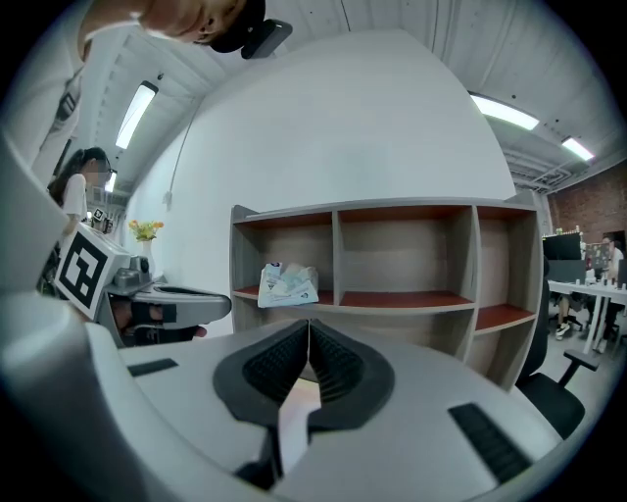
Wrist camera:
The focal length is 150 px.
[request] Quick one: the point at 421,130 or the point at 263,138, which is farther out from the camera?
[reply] The point at 263,138.
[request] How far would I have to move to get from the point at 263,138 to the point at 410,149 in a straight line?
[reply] Approximately 0.591 m.
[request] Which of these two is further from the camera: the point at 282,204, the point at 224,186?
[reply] The point at 224,186.
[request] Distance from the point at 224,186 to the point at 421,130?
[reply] Approximately 0.829 m.
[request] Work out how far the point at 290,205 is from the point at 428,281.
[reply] Approximately 0.483 m.
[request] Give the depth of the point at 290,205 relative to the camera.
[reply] Approximately 0.487 m.
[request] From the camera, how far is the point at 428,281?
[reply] Approximately 0.341 m.
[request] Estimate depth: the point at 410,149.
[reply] Approximately 0.361 m.
